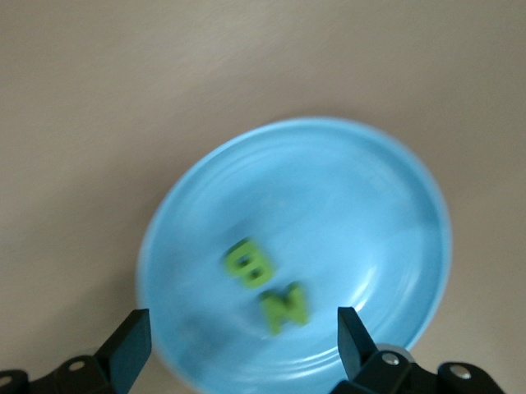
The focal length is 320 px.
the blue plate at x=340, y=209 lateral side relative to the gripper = Right.
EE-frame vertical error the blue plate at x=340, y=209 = Up: 5 cm.
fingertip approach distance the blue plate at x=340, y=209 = 6 cm.
